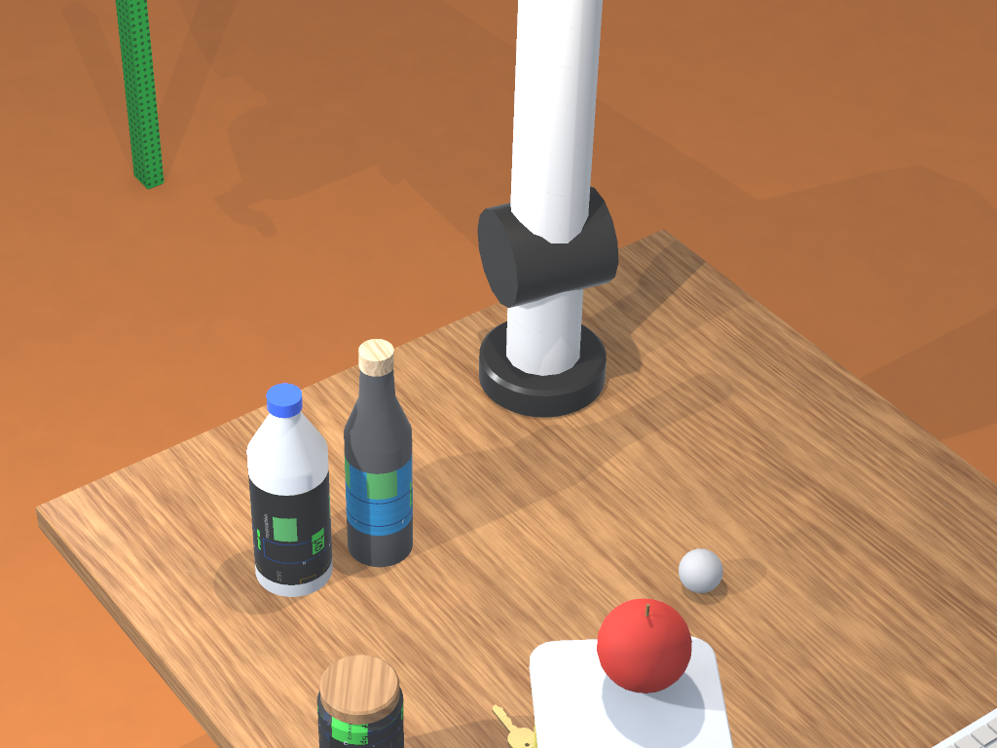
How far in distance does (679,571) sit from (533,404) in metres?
0.26

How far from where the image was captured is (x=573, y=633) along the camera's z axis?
1.95 m

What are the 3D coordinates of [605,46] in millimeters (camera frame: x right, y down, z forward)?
(188, -578, 3896)

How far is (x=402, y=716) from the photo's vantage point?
1.75 m

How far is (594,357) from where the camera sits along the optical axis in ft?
7.16

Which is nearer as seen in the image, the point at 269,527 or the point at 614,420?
the point at 269,527

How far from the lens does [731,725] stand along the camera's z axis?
6.133 feet

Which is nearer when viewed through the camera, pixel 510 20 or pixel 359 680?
pixel 359 680

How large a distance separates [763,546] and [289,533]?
441 millimetres

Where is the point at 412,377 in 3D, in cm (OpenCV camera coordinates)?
(-8.6, 0.3, 220.8)

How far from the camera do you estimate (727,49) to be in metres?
3.90

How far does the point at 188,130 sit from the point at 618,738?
7.689ft

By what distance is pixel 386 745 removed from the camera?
1.74m

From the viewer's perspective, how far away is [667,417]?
7.116ft

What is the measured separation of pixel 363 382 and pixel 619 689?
0.46m

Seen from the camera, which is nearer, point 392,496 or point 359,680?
point 359,680

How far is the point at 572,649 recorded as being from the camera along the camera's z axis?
1560mm
